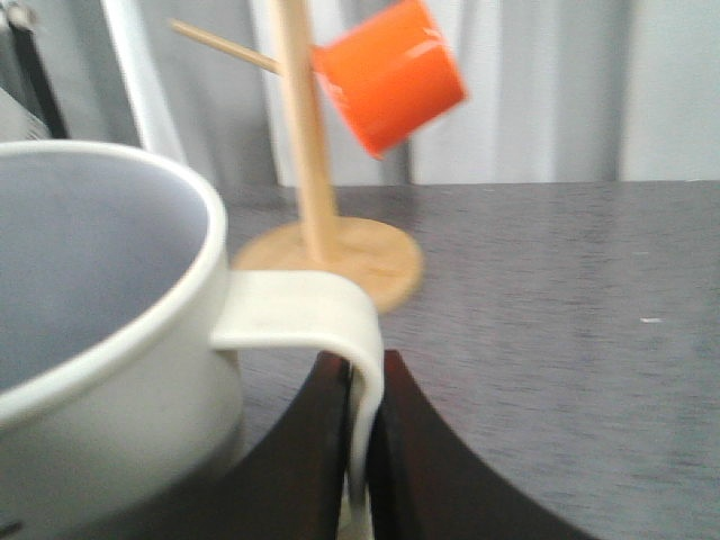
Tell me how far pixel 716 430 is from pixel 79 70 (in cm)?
59.0

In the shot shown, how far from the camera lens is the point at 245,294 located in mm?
95

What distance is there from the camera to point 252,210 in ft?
1.641

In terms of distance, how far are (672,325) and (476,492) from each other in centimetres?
29.2

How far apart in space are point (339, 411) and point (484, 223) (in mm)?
369

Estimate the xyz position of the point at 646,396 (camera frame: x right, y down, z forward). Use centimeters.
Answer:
(13.8, 6.6, 26.6)

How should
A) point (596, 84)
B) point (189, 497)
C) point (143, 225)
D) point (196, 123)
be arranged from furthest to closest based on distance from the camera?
1. point (196, 123)
2. point (596, 84)
3. point (143, 225)
4. point (189, 497)

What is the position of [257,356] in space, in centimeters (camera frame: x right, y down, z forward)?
(-5.7, 5.7, 31.8)

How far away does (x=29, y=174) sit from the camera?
12.0 centimetres

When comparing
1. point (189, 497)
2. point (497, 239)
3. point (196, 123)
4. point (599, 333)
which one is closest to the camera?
point (189, 497)

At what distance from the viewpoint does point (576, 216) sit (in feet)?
1.420

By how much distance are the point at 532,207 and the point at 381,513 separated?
40.3cm

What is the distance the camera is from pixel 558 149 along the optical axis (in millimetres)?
490

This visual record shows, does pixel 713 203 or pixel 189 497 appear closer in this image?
pixel 189 497

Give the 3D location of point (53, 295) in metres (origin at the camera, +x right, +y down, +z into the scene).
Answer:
(-0.074, 0.009, 0.137)

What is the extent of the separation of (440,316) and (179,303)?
0.883ft

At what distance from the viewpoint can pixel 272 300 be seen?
0.094 metres

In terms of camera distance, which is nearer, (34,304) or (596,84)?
(34,304)

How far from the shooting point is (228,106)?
54.8 cm

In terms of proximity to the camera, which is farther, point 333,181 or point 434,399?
point 333,181

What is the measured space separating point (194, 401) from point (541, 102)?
45.0 cm

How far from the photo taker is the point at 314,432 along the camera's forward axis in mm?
80

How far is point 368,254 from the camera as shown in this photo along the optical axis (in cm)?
38.5
